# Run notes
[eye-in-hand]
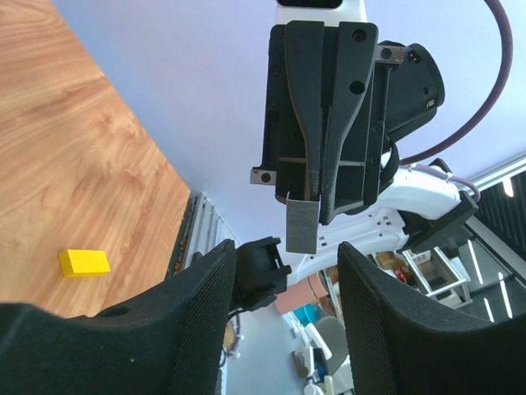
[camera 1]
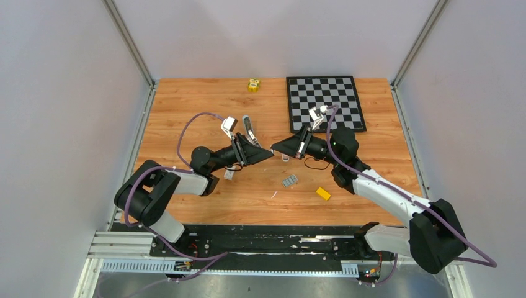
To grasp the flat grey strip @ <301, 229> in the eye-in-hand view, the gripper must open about 0.5 inches.
